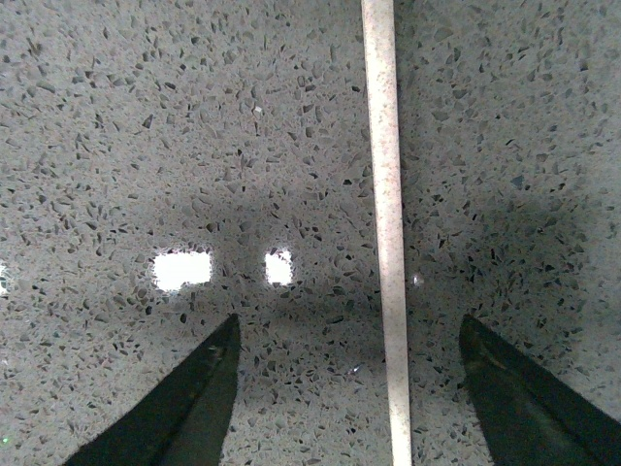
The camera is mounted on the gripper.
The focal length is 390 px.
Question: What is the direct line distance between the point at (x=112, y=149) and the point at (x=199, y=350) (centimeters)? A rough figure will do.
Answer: about 6 cm

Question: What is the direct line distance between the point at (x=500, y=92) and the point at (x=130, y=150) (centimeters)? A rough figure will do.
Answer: about 10 cm

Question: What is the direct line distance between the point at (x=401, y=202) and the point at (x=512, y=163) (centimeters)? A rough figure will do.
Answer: about 3 cm

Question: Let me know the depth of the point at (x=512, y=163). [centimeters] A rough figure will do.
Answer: about 10 cm

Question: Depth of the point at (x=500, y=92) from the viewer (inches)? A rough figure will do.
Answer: about 4 in

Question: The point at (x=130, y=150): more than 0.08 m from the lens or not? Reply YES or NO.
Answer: YES

